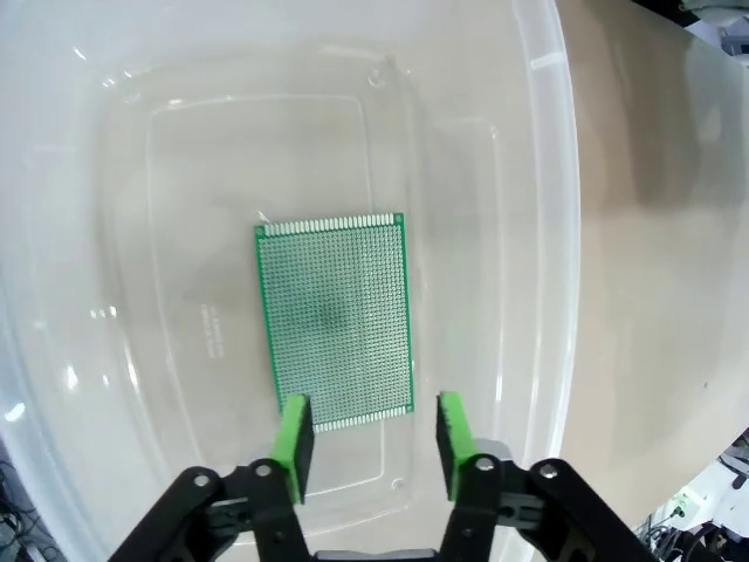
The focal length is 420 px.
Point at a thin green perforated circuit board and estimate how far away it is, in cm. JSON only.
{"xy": [334, 280], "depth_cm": 21.9}
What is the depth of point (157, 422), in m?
0.206
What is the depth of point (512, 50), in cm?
22.8
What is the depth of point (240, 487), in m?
0.096
